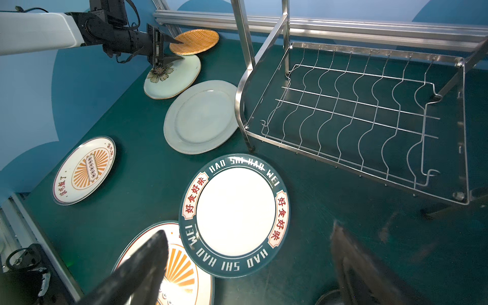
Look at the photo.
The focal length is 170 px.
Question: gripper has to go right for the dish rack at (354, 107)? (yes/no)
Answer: yes

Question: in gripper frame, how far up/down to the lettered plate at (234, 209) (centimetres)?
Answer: down 17.0cm

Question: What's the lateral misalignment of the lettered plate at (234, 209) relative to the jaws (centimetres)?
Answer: left 1.7cm

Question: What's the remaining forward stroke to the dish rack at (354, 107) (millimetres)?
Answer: 302mm

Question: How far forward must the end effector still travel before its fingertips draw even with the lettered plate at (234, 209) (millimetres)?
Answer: 174mm

